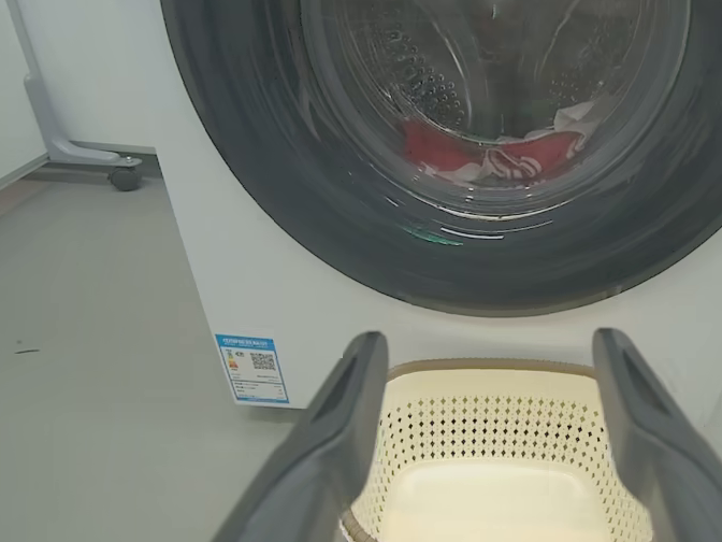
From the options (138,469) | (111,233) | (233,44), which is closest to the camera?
(233,44)

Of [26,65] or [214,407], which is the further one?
[26,65]

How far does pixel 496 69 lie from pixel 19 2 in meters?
0.896

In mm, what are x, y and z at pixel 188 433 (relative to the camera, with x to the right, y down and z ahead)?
(-171, 166, 576)

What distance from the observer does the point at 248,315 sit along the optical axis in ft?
1.838

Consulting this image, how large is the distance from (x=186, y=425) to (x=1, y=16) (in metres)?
0.791

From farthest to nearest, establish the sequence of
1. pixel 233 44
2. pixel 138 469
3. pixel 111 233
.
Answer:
1. pixel 111 233
2. pixel 138 469
3. pixel 233 44

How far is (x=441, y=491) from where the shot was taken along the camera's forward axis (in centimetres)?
52.3

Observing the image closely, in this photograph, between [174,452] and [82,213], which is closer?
[174,452]

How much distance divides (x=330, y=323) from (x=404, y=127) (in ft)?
0.676

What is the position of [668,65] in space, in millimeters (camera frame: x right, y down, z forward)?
(231, -159, 363)

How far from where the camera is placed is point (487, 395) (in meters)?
0.523

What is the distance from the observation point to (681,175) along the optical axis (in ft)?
1.205

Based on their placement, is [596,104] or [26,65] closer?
[596,104]

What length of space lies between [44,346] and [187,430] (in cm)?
20.6

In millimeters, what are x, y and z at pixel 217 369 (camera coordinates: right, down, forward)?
(-161, 115, 656)

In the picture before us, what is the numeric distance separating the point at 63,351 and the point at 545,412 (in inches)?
21.01

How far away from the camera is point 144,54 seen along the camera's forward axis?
0.436 meters

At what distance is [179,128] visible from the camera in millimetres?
458

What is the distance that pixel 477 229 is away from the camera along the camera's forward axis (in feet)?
1.475

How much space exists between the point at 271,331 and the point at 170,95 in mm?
238

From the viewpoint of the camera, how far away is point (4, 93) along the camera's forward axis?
3.297 ft

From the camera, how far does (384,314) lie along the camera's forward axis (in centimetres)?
52.8
